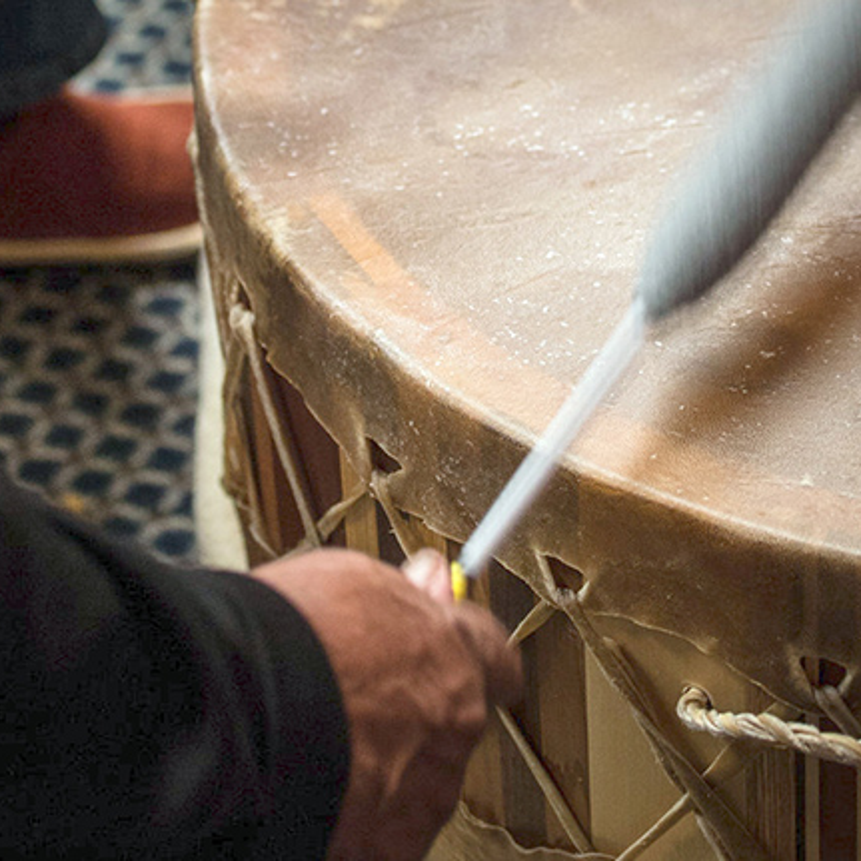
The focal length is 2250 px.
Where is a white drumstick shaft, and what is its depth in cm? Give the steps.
Location: (556, 438)
Opposite edges: (464, 570), (644, 304)
Size in pixels = √((644 - 464)² + (570 - 304)²) = 321 px
Real size ≈ 13.2 cm
Depth = focal length × real size / size in pixels = 2250 × 13.2 / 321 = 92.5 cm
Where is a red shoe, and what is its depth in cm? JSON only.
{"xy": [54, 186], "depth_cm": 159.7}
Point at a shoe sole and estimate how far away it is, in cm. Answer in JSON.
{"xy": [60, 250], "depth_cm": 159.5}
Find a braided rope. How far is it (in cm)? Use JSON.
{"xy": [840, 748], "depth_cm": 90.5}
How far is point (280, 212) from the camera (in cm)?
100.5
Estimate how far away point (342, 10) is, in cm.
111.5
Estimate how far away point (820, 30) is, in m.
0.96
